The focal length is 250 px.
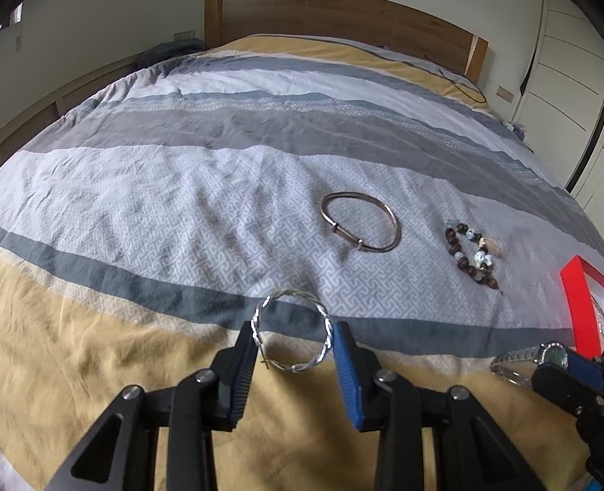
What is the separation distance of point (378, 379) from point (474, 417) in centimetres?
3.6

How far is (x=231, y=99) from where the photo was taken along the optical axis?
40.2cm

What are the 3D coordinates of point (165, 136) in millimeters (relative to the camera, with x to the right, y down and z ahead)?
(-182, -151, 284)

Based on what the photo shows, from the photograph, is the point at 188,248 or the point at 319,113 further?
the point at 319,113

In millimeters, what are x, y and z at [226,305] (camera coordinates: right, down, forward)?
(-44, 34, 140)

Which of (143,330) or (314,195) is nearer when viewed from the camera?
(143,330)

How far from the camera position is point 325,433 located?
0.098 meters

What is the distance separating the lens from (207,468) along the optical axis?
3.9 cm

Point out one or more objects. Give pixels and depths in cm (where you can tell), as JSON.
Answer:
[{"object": "wooden headboard", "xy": [341, 17]}, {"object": "twisted silver bangle", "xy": [292, 330]}, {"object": "brown beaded bracelet", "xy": [470, 253]}, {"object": "red-rimmed jewelry tray", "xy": [584, 309]}, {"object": "plain metal bangle", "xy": [362, 228]}, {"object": "striped bedspread", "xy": [176, 190], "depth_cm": 20.3}]

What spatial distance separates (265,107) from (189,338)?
0.369 meters

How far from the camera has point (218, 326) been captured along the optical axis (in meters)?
0.132

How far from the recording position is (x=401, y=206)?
222 mm

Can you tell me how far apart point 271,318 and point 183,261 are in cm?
7.1

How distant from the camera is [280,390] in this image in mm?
112

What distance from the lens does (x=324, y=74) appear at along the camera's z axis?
24.72 inches

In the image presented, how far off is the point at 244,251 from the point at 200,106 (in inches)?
13.99

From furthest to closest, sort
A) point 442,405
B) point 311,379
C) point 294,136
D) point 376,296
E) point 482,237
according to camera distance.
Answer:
point 294,136, point 482,237, point 376,296, point 311,379, point 442,405

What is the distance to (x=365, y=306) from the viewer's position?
0.491 feet
